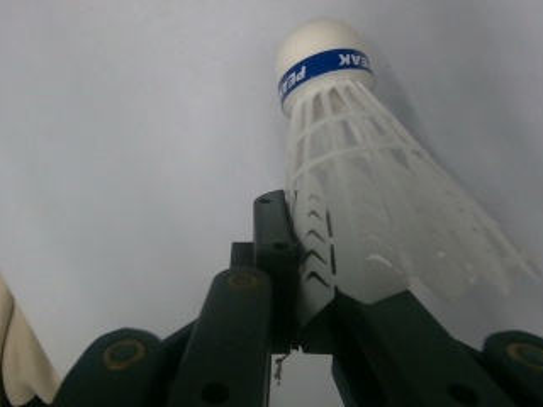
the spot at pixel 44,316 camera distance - 7 inches
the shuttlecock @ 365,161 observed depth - 3 inches
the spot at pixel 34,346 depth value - 9 inches
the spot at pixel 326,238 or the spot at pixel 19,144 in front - the spot at pixel 326,238
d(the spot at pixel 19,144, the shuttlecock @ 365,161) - 6 inches
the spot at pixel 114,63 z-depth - 6 inches
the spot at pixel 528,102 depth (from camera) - 5 inches
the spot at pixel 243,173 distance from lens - 6 inches
